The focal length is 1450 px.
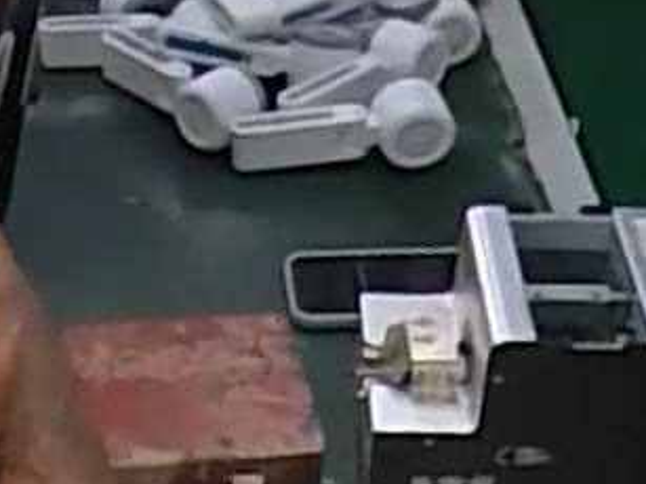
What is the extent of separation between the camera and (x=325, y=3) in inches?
45.86

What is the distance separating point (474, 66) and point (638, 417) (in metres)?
0.481

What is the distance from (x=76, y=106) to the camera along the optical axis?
114.1cm

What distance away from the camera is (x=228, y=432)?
0.825m

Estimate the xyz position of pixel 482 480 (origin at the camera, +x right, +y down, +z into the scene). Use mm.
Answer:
(85, 129, 799)

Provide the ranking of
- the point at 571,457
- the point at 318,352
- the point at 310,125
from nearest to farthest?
the point at 571,457, the point at 318,352, the point at 310,125

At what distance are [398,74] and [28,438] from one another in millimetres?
559

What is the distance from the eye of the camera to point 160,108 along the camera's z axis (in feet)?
3.691

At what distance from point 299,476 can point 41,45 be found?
509 mm

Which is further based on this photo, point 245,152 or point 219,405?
point 245,152

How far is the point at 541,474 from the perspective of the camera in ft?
2.612

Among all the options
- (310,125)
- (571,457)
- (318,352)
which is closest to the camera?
(571,457)

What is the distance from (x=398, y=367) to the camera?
812 mm

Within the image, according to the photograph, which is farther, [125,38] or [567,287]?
[125,38]

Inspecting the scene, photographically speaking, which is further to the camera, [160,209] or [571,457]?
[160,209]

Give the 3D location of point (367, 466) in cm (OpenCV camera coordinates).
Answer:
(2.4, 12.2, 80.0)

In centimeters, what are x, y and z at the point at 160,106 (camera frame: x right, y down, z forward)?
(-12.6, -10.6, 112.5)

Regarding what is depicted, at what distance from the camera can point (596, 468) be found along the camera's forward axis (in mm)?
795

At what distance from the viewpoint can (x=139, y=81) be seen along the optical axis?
1.138m

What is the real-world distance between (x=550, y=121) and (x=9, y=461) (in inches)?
28.93

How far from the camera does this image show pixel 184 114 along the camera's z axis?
110.4 cm

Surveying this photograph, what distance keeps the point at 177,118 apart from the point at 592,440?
459mm

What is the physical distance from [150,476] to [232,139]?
1.141 ft
